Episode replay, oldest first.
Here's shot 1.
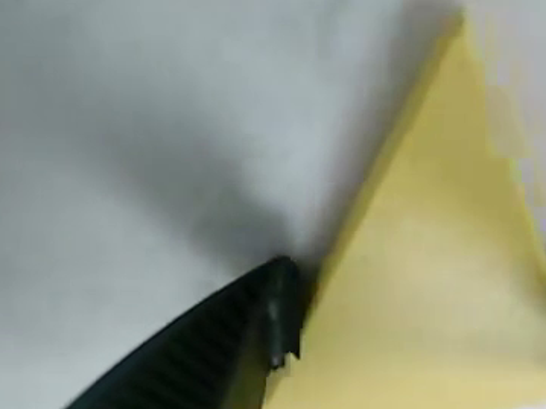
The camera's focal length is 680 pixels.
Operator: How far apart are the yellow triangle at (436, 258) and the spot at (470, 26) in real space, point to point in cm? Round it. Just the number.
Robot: 4
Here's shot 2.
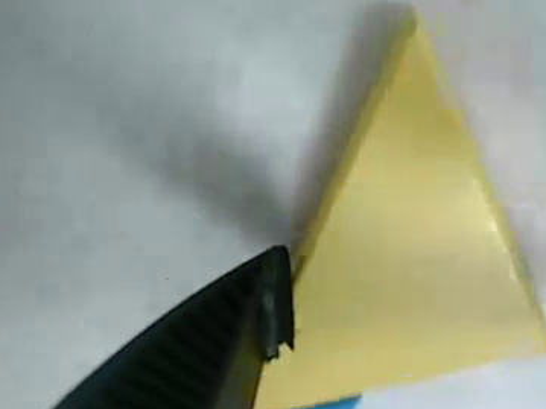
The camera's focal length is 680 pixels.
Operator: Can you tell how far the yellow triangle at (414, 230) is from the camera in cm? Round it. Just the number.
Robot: 11
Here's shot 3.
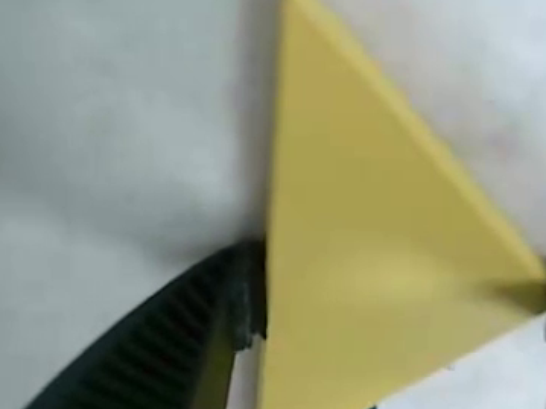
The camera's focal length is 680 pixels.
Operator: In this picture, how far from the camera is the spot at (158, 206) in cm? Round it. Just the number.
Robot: 12
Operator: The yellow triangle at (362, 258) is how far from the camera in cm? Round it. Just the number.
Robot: 12
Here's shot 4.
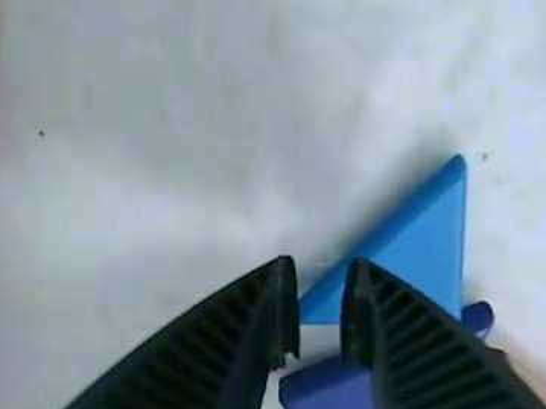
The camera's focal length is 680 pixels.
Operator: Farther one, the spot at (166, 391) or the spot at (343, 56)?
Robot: spot at (343, 56)
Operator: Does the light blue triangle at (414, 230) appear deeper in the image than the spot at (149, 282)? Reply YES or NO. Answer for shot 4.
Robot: NO
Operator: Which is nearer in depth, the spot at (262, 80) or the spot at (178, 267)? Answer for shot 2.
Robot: spot at (262, 80)
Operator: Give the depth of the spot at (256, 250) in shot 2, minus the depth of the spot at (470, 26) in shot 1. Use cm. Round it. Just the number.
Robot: 4
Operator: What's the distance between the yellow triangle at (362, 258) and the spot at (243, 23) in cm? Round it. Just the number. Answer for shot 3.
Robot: 4
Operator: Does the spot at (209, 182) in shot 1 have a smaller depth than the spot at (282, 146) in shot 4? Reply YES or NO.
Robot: YES
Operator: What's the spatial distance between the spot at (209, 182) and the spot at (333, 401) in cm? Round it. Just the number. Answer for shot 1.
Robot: 5
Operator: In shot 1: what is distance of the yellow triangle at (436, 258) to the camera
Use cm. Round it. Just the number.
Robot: 10
